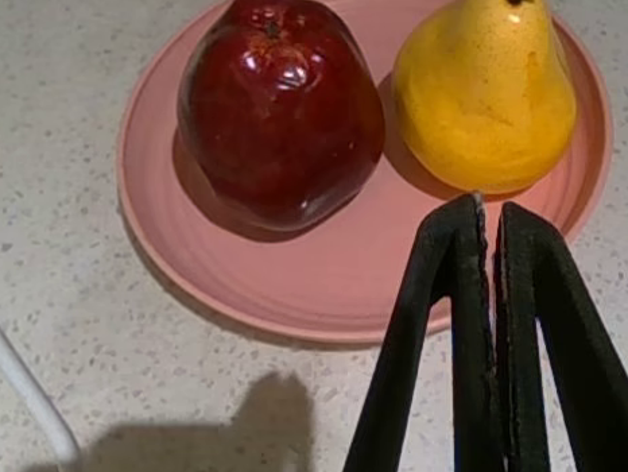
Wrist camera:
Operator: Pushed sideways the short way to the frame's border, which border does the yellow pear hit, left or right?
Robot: Right
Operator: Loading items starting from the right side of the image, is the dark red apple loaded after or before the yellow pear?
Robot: After
